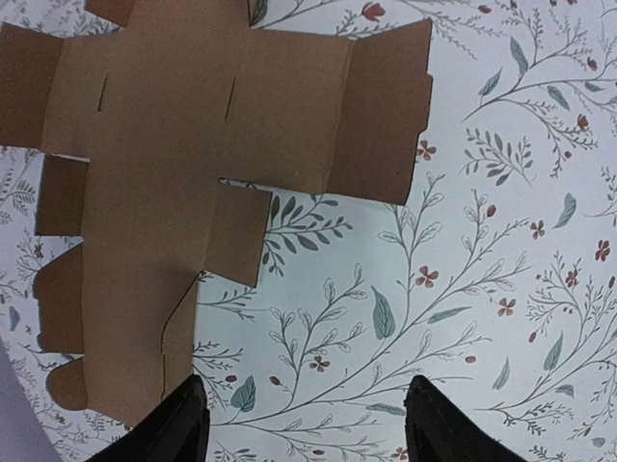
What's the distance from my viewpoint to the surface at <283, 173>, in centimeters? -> The camera is 18.9 cm from the surface at <283, 173>.
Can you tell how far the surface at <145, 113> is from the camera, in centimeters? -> It's 19.5 cm away.
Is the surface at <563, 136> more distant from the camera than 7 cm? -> Yes.
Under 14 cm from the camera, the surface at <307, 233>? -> No.
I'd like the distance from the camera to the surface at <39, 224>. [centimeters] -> Its depth is about 17.1 cm.
